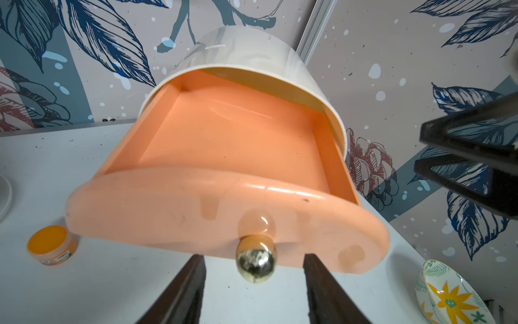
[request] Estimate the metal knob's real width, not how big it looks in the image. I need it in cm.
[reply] 2.2
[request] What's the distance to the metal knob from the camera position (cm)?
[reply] 9.4
